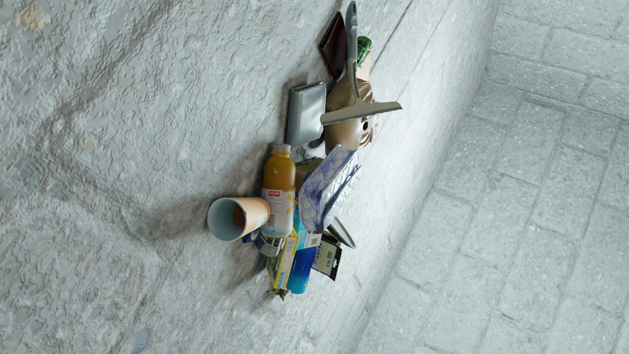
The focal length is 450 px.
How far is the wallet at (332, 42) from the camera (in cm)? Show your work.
Edges: (337, 12), (336, 80)
Actual size ~ 14.8 cm
Size in the image = sqrt((337 - 336)**2 + (80 - 12)**2) = 68 px
Distance = focal length * actual size / size in the image = 450 * 14.8 / 68 = 97.9 cm
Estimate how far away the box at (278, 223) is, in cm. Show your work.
Edges: (279, 190), (271, 257)
Actual size ~ 14.9 cm
Size in the image = sqrt((279 - 271)**2 + (257 - 190)**2) = 67 px
Distance = focal length * actual size / size in the image = 450 * 14.9 / 67 = 100.1 cm
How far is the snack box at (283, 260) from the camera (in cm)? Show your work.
Edges: (293, 228), (277, 289)
Actual size ~ 14.7 cm
Size in the image = sqrt((293 - 277)**2 + (289 - 228)**2) = 63 px
Distance = focal length * actual size / size in the image = 450 * 14.7 / 63 = 105.0 cm
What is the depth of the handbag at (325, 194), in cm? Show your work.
Edges: (357, 150), (306, 230)
Actual size ~ 21.5 cm
Size in the image = sqrt((357 - 306)**2 + (230 - 150)**2) = 95 px
Distance = focal length * actual size / size in the image = 450 * 21.5 / 95 = 101.8 cm
